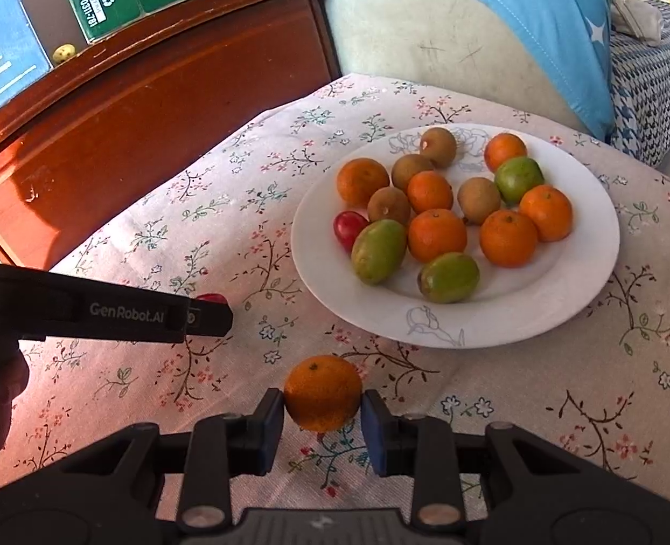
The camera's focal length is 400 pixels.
In this image, the depth of the point at x=640, y=443 is roughly 126 millimetres.
In this image, the depth of the point at x=321, y=379 is roughly 132 millimetres.
In this image, the depth of the point at x=278, y=171 is roughly 344 millimetres.
In this image, the depth of the point at x=111, y=1 is roughly 259 millimetres.
In this image, the depth of the point at x=65, y=36 is roughly 361 millimetres.
